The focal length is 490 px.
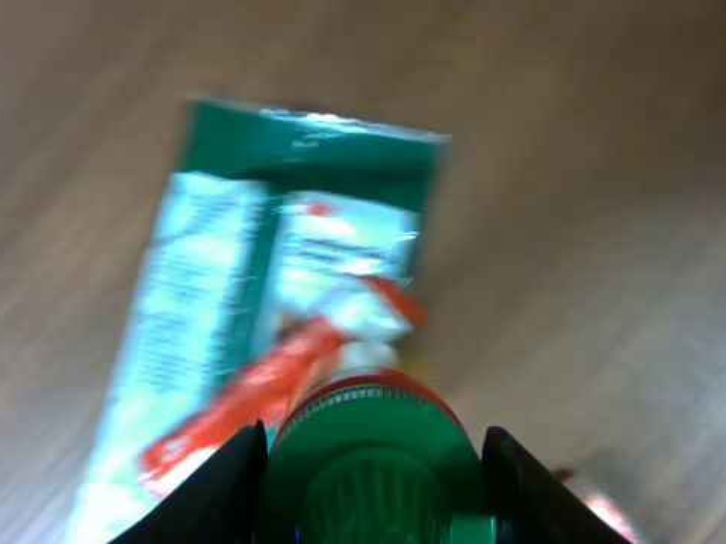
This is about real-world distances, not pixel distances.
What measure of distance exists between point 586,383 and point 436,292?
0.285ft

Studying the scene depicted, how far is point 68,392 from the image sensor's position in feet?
0.91

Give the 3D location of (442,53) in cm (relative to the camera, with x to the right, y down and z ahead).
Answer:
(4.3, -11.8, 26.3)

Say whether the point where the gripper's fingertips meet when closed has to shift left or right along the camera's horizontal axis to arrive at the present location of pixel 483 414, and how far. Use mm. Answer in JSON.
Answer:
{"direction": "right", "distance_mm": 59}

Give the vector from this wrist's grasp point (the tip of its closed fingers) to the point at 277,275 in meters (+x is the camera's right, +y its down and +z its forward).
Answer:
(-0.046, -0.033, 0.163)

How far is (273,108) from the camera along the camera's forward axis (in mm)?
273

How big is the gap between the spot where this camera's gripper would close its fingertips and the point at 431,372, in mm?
162

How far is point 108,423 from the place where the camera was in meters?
0.27

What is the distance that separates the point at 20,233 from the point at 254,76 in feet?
0.54

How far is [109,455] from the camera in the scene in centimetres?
27.1

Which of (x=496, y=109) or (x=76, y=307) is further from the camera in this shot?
(x=76, y=307)

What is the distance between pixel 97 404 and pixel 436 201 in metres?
0.22

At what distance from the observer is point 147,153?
28.1cm

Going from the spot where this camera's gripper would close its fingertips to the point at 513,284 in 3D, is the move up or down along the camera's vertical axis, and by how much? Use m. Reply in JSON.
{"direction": "up", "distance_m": 0.028}

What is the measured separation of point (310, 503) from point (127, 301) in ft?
0.77

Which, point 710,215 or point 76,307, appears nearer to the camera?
point 710,215

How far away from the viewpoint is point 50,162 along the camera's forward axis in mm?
289

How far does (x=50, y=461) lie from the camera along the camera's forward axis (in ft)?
0.91

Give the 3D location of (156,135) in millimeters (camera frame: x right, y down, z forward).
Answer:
(-117, -78, 281)

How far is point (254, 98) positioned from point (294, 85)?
2.3 cm

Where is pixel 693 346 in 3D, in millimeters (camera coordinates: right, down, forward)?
(163, 37, 236)

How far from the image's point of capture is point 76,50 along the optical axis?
292 millimetres

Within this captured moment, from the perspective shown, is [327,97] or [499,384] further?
[327,97]

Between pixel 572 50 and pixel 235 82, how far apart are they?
0.18 m

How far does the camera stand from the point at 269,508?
0.08m
